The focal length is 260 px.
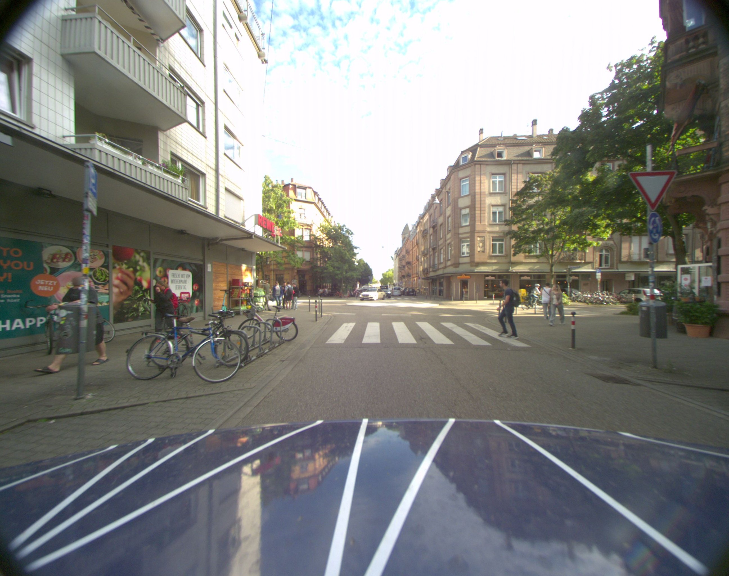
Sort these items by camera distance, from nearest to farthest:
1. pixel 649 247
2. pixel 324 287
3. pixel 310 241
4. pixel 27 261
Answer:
pixel 27 261 < pixel 649 247 < pixel 310 241 < pixel 324 287

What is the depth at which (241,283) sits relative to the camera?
1247 cm

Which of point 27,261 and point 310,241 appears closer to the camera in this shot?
point 27,261

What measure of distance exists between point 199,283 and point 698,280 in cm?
1769

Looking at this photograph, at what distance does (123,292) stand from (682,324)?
15416mm

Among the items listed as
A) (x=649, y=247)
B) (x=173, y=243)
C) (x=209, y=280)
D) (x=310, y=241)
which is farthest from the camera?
(x=310, y=241)

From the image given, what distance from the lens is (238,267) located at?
1307cm

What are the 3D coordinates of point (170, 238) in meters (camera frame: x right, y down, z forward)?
(-6.73, -1.82, 8.83)

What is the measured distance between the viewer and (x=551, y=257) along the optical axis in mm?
23014

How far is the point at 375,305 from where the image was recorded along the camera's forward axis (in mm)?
19715

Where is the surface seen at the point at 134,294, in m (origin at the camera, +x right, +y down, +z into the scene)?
(-6.78, 0.09, 7.48)

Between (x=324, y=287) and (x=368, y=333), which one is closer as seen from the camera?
(x=368, y=333)

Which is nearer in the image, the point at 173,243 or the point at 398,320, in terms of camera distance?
the point at 173,243

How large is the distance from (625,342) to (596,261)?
2792cm

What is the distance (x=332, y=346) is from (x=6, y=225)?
22.9ft

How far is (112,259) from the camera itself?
6871 millimetres

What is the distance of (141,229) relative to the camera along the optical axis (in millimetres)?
7698

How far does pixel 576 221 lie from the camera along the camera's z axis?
1315cm

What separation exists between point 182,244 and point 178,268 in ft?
2.94

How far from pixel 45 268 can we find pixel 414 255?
63.4 metres

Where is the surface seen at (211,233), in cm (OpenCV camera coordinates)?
(-566, -208, 937)

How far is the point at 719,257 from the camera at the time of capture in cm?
679

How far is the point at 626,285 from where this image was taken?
27608 mm
